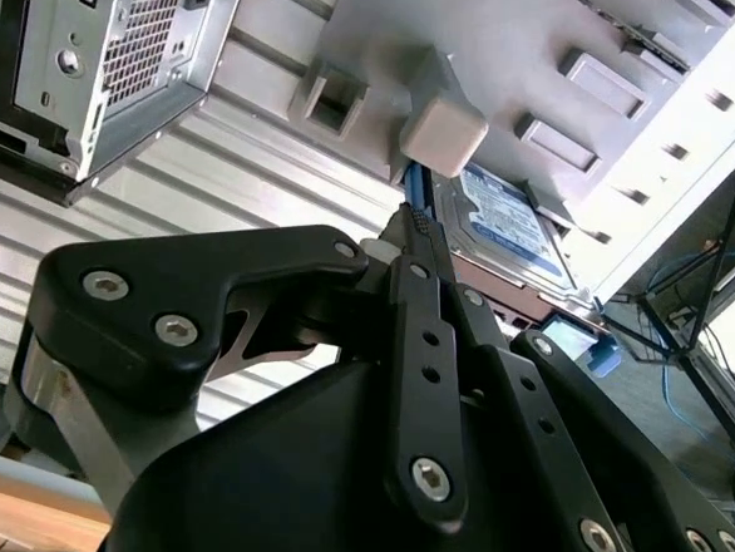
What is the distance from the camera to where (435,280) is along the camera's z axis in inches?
4.85

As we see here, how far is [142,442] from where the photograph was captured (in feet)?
0.234

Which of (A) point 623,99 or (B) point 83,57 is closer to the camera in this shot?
(B) point 83,57

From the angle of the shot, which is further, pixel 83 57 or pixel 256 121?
pixel 256 121

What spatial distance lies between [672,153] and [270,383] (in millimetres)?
391

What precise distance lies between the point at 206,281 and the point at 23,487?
1042 mm

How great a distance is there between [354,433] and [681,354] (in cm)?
118.3

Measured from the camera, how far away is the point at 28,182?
0.634 ft

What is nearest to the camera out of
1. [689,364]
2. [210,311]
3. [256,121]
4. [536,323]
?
[210,311]

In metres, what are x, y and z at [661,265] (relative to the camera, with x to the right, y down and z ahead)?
(0.804, -0.029, 1.331)

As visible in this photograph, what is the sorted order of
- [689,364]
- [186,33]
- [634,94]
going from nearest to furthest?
[186,33], [634,94], [689,364]

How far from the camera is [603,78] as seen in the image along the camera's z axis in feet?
0.998

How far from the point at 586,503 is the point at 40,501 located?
3.441ft

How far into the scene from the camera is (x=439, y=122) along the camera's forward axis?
0.646 feet

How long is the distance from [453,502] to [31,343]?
7.0 centimetres

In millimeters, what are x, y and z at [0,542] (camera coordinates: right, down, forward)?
(-639, 465, 880)

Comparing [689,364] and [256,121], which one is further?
[689,364]

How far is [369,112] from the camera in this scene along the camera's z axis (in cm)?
33.4

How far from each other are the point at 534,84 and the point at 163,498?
326mm

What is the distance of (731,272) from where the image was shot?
1.072 metres

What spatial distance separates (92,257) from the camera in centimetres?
8.2

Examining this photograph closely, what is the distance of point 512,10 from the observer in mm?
294

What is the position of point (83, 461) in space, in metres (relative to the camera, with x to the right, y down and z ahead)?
(-0.044, 0.029, 0.078)
